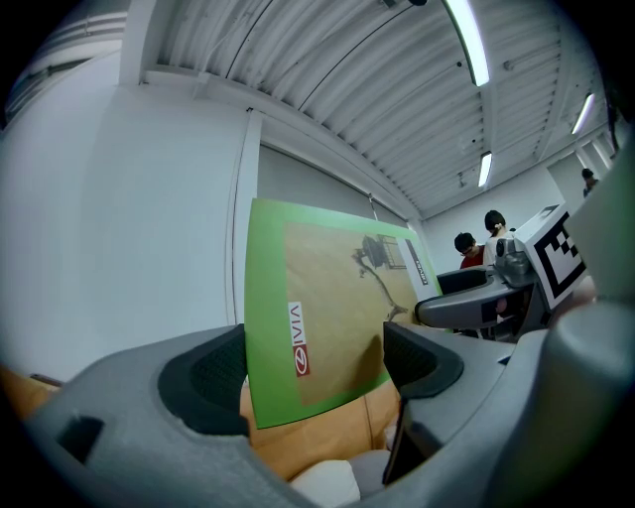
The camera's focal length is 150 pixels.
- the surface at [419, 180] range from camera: 222 cm.
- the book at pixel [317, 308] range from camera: 8 cm.
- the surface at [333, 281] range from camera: 9 cm.
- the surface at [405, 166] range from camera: 190 cm.
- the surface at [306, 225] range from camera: 10 cm.
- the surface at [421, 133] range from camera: 134 cm.
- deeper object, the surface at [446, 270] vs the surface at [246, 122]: The surface at [446, 270].
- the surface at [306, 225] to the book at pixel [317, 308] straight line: 5 cm.
